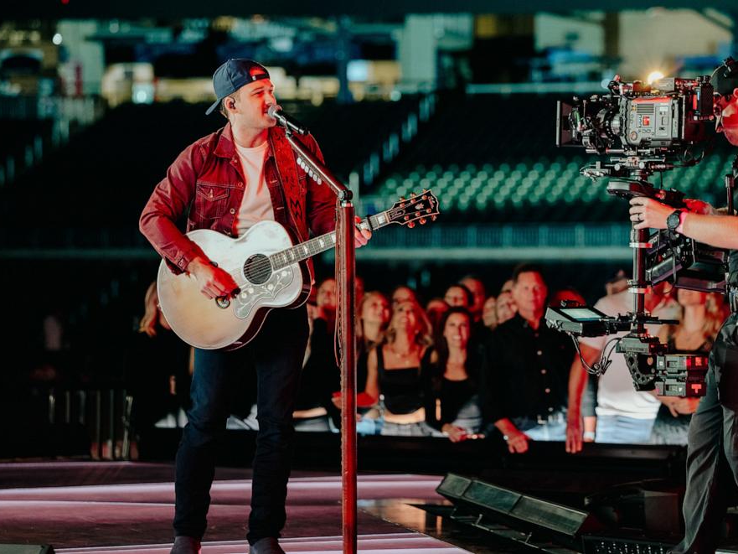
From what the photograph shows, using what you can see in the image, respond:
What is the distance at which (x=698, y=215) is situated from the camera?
7.84 meters

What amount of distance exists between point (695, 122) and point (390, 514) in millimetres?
3675

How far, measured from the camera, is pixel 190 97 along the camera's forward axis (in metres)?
53.1

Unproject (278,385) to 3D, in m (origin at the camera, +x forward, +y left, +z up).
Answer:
(8.48, 0.30, -0.36)

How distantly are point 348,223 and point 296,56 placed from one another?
4871 centimetres

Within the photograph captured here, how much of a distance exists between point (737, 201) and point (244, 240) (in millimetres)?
1627

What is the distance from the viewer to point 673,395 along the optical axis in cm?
819

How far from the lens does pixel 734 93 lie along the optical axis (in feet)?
26.9

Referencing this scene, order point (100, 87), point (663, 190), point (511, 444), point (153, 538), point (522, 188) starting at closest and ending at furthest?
point (663, 190) < point (153, 538) < point (511, 444) < point (522, 188) < point (100, 87)

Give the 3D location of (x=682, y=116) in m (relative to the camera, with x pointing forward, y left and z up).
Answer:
(7.95, -0.96, 0.49)

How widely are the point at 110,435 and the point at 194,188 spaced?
19.4 ft

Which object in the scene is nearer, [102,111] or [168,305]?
[168,305]

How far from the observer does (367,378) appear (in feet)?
47.3

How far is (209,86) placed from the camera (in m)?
59.6

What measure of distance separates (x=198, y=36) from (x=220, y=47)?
6.52 ft

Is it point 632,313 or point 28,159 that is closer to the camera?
point 632,313

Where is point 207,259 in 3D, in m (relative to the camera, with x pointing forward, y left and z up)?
(8.60, 0.54, 0.06)

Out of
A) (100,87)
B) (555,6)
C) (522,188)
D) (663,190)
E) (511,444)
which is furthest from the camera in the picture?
(100,87)

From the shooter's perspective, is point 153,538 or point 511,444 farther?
point 511,444

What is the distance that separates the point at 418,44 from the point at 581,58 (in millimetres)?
3569

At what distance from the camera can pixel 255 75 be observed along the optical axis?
844cm

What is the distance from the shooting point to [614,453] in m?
13.1

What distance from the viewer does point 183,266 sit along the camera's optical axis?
8530 mm
